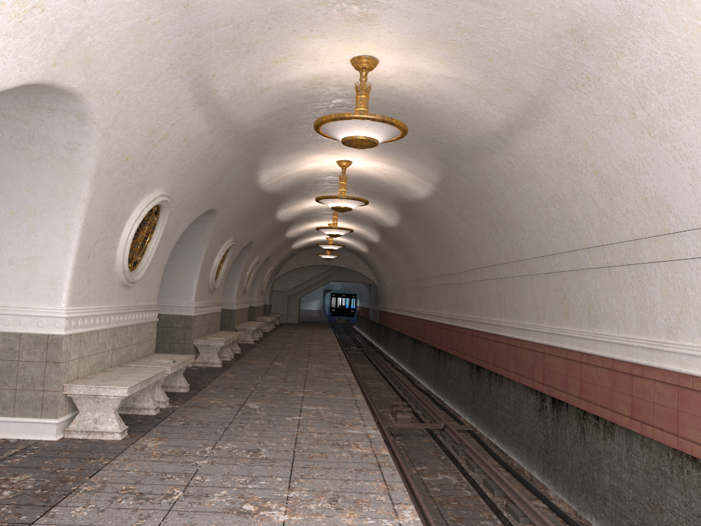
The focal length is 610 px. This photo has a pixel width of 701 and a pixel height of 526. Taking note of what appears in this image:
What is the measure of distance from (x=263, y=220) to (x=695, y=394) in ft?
37.4

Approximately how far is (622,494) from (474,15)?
5.05 metres

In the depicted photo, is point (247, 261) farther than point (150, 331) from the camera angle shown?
Yes

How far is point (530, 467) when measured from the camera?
29.8 feet

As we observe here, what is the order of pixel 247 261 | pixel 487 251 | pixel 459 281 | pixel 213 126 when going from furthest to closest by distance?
pixel 247 261
pixel 459 281
pixel 487 251
pixel 213 126

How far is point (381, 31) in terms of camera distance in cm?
577

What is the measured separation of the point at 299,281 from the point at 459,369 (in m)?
18.1

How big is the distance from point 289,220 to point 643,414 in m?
13.1

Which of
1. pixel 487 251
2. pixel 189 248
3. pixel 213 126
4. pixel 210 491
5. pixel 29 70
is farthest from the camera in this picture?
pixel 189 248

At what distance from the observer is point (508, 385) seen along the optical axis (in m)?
10.3

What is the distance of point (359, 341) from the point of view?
34.6 metres

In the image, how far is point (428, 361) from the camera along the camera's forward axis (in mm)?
17686

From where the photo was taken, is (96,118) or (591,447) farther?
(591,447)

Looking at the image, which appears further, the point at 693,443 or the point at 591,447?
the point at 591,447

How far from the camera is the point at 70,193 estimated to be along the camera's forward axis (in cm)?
553

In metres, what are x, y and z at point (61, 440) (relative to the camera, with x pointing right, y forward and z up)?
(-2.69, 5.66, -1.65)

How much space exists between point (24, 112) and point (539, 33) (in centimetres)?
420

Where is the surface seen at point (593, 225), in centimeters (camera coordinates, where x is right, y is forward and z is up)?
(265, 662, 41)

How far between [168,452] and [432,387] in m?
12.2

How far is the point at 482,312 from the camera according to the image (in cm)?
1180

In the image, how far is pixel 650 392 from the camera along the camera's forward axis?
5.81 meters

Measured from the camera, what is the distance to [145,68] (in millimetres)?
4937

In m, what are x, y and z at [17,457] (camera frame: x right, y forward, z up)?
(-2.75, 5.01, -1.61)
